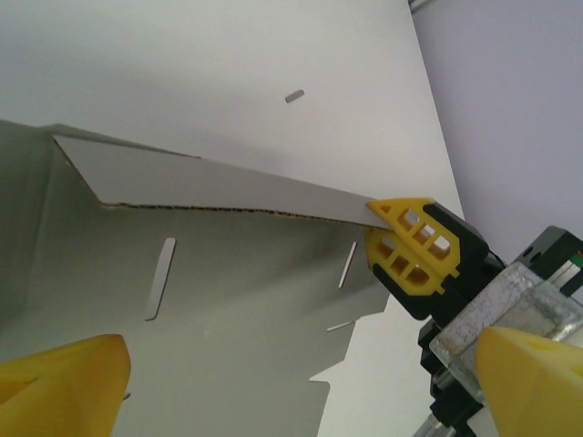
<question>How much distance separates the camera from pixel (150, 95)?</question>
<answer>28.9 centimetres.</answer>
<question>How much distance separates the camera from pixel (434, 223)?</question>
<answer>18.3 centimetres.</answer>
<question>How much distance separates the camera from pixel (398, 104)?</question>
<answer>62.3 centimetres.</answer>
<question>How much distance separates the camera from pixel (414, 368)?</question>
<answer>50.1 centimetres.</answer>
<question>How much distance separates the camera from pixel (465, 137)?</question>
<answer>72.1 centimetres.</answer>
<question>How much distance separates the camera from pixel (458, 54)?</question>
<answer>71.2 centimetres.</answer>
